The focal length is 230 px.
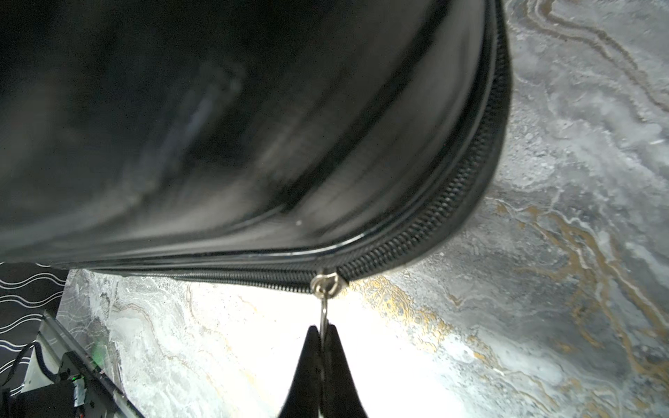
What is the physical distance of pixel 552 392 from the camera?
12.3cm

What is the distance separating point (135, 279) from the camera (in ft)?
1.172

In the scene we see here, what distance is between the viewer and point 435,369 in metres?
0.150

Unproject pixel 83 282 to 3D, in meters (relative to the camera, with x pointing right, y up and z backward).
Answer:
(-0.469, -0.136, -0.449)

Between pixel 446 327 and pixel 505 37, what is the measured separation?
19.0 cm

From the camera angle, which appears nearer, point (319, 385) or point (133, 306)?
point (319, 385)

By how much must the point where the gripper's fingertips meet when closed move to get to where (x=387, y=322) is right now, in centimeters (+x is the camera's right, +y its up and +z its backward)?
(4.3, -2.7, -7.4)

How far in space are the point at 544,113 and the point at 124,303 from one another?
1.743 ft

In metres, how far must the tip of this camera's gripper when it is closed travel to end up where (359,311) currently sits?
0.092

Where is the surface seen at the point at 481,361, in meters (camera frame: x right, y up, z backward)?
(0.092, -0.086, -0.139)

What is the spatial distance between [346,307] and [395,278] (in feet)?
0.151

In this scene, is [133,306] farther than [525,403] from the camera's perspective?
Yes

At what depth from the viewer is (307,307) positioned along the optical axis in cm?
20.3

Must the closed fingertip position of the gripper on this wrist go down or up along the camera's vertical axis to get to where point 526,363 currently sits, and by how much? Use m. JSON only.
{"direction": "down", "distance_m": 0.031}

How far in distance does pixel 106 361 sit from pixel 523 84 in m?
0.583

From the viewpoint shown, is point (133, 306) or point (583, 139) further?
point (133, 306)

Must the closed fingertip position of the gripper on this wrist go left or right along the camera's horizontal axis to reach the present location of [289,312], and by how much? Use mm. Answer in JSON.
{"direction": "left", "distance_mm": 35}

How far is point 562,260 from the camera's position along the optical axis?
13.0cm

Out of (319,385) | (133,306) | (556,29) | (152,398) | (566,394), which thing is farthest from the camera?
(133,306)

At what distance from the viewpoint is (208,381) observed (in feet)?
0.805

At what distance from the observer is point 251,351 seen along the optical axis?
0.225 m

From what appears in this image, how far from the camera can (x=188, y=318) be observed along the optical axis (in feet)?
0.919

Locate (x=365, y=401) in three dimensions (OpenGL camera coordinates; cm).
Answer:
(2.7, -13.0, -16.7)

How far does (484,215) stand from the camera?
152 mm

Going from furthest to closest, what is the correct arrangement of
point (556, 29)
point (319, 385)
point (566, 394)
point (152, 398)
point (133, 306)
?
point (133, 306) > point (152, 398) > point (556, 29) > point (566, 394) > point (319, 385)

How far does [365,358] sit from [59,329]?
0.629 metres

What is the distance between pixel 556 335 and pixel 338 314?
0.432ft
